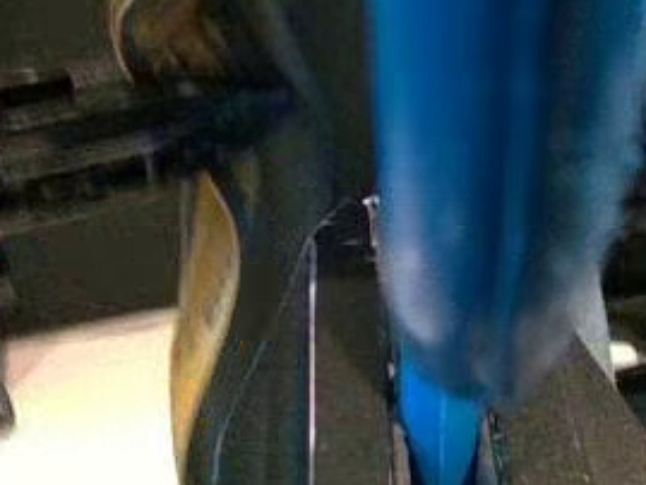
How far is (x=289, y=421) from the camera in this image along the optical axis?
0.234 feet

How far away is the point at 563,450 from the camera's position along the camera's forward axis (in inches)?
2.81

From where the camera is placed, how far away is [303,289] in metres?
0.08

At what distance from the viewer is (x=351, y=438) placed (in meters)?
0.07
